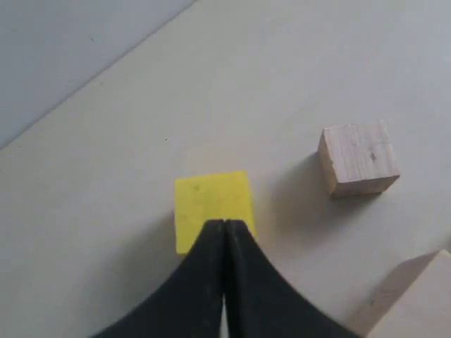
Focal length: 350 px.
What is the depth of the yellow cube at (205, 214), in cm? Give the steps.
Real span ≈ 6.1 cm
Endpoints: (174, 218), (252, 208)
Span in pixels = √((252 − 174)² + (218 − 208)²) = 79 px
Depth = focal length × real span ÷ span in pixels = 350 × 6.1 ÷ 79 = 27.0 cm
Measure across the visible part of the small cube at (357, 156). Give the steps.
Real span ≈ 6.4 cm
Endpoints: (354, 124), (362, 195)
Span in pixels = √((362 − 354)² + (195 − 124)²) = 71 px
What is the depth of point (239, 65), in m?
0.388
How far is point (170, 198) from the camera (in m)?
0.339
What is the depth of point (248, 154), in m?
0.345
